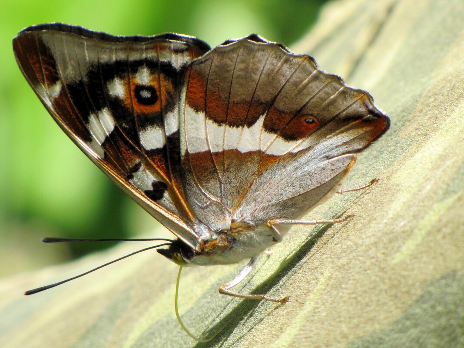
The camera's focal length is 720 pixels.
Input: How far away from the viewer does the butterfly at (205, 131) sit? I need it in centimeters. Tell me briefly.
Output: In camera coordinates, the butterfly at (205, 131) has a depth of 10 centimeters.
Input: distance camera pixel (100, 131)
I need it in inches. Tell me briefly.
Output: The distance from the camera to pixel (100, 131) is 4 inches.
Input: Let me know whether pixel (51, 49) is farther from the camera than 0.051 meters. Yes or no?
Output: yes
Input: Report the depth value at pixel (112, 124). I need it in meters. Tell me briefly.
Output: The camera is separated from pixel (112, 124) by 0.10 meters.
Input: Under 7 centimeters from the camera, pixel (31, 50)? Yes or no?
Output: no
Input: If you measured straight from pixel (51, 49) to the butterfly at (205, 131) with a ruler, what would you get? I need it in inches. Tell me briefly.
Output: The segment joining pixel (51, 49) and the butterfly at (205, 131) has a length of 1 inch.
